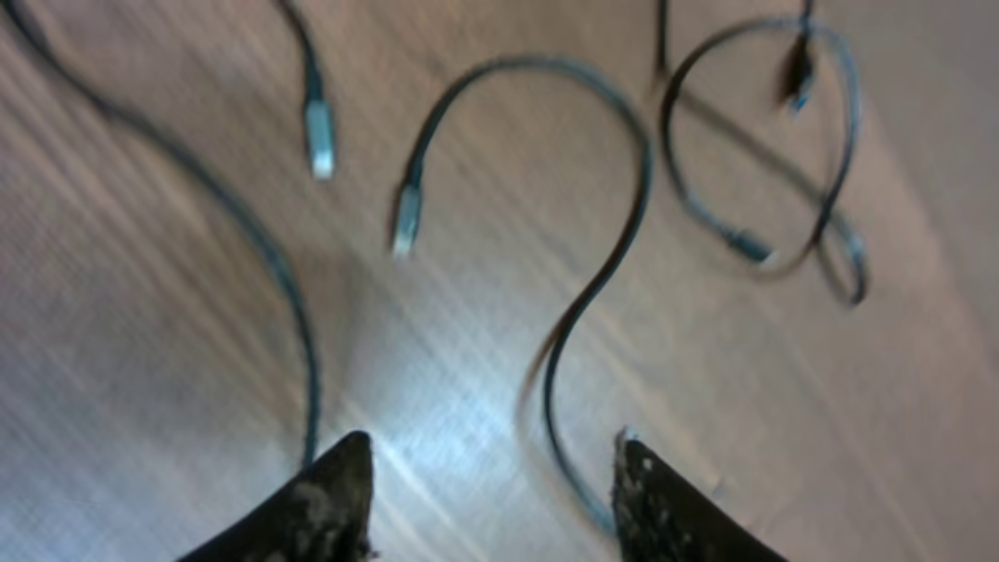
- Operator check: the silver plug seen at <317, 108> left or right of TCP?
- Left.
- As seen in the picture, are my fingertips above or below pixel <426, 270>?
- Below.
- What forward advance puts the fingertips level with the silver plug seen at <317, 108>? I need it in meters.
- 0.153 meters.
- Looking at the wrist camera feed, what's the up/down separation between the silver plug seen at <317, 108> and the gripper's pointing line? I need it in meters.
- 0.044 meters up.
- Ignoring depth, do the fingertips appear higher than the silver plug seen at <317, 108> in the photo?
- No.
